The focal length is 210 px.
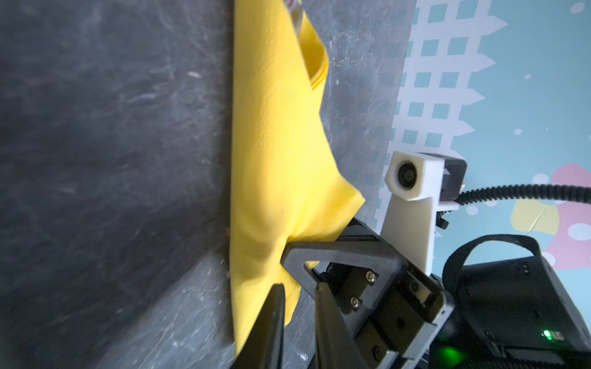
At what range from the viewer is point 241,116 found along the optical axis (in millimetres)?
88

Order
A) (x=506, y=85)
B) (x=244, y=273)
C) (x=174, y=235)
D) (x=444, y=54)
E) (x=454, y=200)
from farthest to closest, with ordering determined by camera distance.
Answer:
(x=444, y=54)
(x=506, y=85)
(x=454, y=200)
(x=244, y=273)
(x=174, y=235)

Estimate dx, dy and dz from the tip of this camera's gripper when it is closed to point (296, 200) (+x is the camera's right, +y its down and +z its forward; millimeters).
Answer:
(-1, -39, 26)

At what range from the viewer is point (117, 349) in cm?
7.3

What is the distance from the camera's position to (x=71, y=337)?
0.201ft

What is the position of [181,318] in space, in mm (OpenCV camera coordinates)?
(-53, 59, 93)

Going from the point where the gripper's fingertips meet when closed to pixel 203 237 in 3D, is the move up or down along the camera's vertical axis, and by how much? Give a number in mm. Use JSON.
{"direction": "up", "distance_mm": 26}

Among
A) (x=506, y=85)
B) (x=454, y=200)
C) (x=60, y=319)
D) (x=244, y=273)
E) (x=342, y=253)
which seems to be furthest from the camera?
(x=506, y=85)

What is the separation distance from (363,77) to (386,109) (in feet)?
0.578

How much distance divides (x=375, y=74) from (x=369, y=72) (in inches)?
1.22

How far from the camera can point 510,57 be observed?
1.271 ft

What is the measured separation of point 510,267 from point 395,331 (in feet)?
0.351

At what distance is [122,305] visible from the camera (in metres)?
0.071

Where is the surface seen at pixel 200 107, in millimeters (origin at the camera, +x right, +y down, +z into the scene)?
(-38, -26, 80)

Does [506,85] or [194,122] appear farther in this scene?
[506,85]

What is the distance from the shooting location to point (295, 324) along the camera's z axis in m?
0.214

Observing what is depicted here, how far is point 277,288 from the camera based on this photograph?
0.087 metres

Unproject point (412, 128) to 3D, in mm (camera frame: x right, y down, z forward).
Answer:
(272, -111, 497)

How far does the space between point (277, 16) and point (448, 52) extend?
51.7 cm

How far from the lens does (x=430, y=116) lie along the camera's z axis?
0.473 metres

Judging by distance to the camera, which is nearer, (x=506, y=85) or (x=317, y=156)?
(x=317, y=156)

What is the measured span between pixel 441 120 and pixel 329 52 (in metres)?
0.428

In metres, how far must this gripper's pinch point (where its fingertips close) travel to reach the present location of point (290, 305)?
0.068

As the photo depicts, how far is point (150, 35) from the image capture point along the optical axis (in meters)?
0.062

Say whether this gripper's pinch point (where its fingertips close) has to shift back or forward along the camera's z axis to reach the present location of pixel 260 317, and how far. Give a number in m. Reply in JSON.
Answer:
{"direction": "back", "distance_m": 0.022}

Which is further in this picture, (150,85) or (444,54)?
(444,54)

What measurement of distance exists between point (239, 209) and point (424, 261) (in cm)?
13.8
